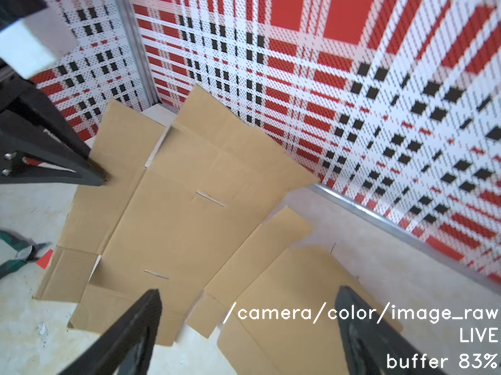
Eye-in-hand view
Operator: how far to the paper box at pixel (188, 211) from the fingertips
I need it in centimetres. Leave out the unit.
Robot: 17.0
